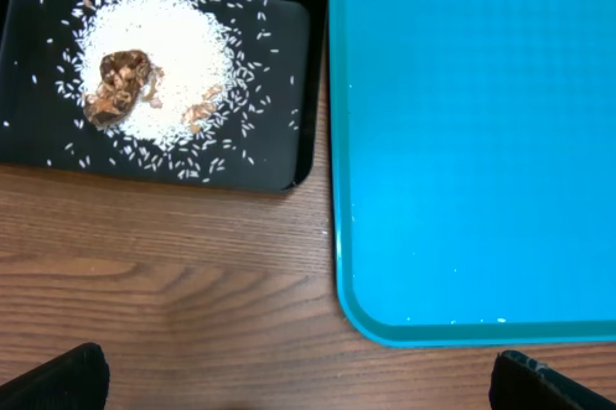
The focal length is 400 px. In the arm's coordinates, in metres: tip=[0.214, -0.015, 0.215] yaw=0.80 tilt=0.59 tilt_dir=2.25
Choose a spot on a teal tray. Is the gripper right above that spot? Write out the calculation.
Teal tray: at (513, 190)
Going straight down, the gripper lands at: (276, 303)
Offset right in the picture ≈ 0.200 m
Offset up in the picture ≈ 0.095 m
Picture right, in the arm's axes = (cos(yaw), sin(yaw)) = (cos(0.80), sin(0.80)) = (0.697, 0.717)
Picture up, in the arm's axes = (-sin(yaw), cos(yaw)) = (-0.717, 0.697)
Move = offset right * picture right + offset up * picture up = 0.200 * (0.697, 0.717) + 0.095 * (-0.717, 0.697) = (0.071, 0.210) m
New position = tip + move = (0.214, -0.015) + (0.071, 0.210) = (0.285, 0.195) m
Length of the move = sqrt(0.071^2 + 0.210^2) = 0.222 m
Lined up (within 0.02 m)? 0.222 >= 0.02, so no
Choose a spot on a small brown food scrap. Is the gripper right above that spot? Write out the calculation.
Small brown food scrap: at (124, 67)
Going straight down, the gripper lands at: (276, 303)
Offset right in the picture ≈ -0.117 m
Offset up in the picture ≈ 0.175 m
Picture right, in the arm's axes = (cos(yaw), sin(yaw)) = (cos(0.80), sin(0.80)) = (0.697, 0.717)
Picture up, in the arm's axes = (-sin(yaw), cos(yaw)) = (-0.717, 0.697)
Move = offset right * picture right + offset up * picture up = -0.117 * (0.697, 0.717) + 0.175 * (-0.717, 0.697) = (-0.207, 0.038) m
New position = tip + move = (0.214, -0.015) + (-0.207, 0.038) = (0.007, 0.023) m
Length of the move = sqrt((-0.207)^2 + 0.038^2) = 0.210 m
Lined up (within 0.02 m)? 0.210 >= 0.02, so no
